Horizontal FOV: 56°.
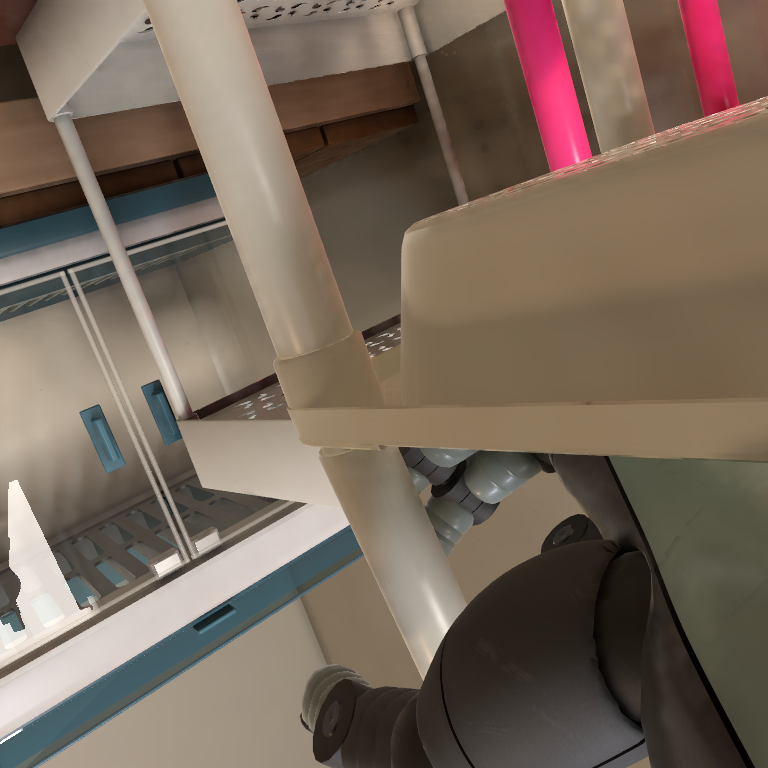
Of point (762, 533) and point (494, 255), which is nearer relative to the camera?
point (762, 533)

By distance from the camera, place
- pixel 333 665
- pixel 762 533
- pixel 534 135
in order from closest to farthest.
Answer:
pixel 762 533, pixel 333 665, pixel 534 135

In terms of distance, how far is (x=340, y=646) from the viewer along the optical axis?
4.438ft

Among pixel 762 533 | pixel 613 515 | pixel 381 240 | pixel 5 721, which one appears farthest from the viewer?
pixel 381 240

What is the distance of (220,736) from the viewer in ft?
4.20

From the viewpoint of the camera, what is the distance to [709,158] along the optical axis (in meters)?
0.09

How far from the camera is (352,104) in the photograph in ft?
2.09

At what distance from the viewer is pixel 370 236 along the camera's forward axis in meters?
0.85

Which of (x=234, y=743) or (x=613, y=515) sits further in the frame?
(x=234, y=743)

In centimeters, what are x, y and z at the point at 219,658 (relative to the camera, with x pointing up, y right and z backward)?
(-48.7, -29.2, -128.6)

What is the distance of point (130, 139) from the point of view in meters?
0.51

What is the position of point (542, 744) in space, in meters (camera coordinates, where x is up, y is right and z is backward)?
(-0.048, 0.021, -0.096)

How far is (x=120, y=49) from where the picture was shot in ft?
1.55

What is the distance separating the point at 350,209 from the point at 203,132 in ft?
2.40

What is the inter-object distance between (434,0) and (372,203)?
0.831ft

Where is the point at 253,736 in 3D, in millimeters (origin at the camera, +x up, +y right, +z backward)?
(-643, -238, -1322)

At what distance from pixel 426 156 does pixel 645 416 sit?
2.279 feet

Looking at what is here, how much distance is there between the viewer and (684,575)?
0.277 feet

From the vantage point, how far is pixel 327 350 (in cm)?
15.1

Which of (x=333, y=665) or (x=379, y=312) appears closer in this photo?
(x=333, y=665)

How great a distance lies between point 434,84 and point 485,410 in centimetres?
66.0

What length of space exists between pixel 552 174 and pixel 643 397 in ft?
0.23

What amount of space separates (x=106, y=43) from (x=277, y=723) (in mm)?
1283
